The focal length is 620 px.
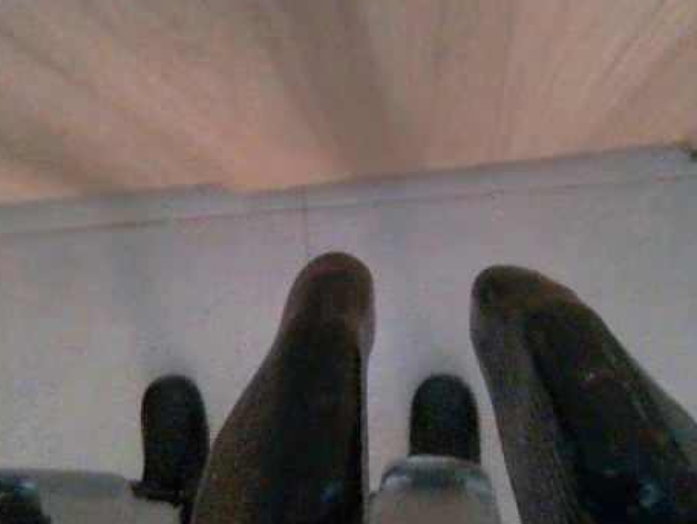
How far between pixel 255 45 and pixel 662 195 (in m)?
0.475

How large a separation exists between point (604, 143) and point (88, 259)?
0.560m

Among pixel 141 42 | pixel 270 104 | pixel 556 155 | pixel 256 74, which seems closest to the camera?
pixel 141 42

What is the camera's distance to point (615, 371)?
67 mm

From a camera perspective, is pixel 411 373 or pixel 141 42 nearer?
pixel 141 42

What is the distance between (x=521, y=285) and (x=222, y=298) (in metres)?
0.603

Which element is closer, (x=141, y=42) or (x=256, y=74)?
(x=141, y=42)

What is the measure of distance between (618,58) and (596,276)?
0.971 ft

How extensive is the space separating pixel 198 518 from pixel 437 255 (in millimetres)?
584

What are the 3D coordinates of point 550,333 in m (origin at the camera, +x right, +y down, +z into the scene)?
(0.024, 0.008, 0.073)

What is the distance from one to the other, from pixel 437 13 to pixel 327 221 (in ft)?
1.250

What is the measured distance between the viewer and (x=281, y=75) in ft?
1.151

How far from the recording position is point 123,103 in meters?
0.379

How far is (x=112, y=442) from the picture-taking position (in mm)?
671

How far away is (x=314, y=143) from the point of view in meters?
0.488

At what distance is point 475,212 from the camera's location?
24.94 inches

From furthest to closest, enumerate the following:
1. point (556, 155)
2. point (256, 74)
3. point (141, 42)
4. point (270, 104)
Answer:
point (556, 155)
point (270, 104)
point (256, 74)
point (141, 42)

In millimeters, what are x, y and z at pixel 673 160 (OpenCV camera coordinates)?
(328, -103, 613)

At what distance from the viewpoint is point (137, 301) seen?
0.683m

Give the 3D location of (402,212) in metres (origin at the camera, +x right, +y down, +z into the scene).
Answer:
(0.056, -0.053, 0.645)

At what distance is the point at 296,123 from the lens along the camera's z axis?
43.7cm

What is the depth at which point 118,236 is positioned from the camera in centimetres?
69.2

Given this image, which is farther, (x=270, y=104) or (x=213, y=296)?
(x=213, y=296)
